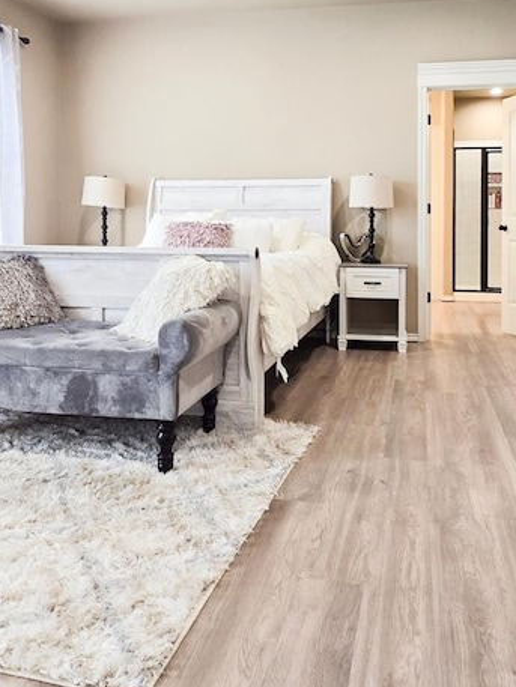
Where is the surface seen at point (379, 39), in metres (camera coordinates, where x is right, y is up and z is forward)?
(0.99, 2.47, 5.27)

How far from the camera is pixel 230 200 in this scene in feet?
18.2

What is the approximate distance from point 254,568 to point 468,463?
115 cm

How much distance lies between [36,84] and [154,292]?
375 centimetres

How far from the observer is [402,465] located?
8.57 ft

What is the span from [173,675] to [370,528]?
841 millimetres

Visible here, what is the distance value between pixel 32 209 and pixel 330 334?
2.74 m

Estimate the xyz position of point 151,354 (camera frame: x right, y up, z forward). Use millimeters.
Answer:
(-390, -32, 2446)

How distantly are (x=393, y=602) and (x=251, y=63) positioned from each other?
4.87 m

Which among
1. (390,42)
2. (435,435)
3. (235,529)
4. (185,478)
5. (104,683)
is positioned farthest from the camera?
(390,42)

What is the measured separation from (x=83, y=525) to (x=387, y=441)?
1383 millimetres

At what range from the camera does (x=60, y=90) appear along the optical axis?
232 inches

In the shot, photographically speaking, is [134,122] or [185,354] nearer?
[185,354]

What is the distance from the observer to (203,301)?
8.68 ft

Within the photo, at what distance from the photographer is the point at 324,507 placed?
7.28 ft

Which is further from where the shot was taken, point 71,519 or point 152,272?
point 152,272

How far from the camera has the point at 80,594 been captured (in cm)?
165

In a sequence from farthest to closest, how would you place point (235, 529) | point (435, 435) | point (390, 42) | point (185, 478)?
point (390, 42)
point (435, 435)
point (185, 478)
point (235, 529)

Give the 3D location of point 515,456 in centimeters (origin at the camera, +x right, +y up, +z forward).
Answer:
(100, -43, 271)

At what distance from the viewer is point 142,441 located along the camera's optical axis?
2.79m

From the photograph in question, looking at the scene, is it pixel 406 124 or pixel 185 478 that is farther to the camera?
pixel 406 124

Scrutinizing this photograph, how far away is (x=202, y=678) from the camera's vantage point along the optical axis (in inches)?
54.8

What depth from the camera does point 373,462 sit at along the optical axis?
8.66 ft
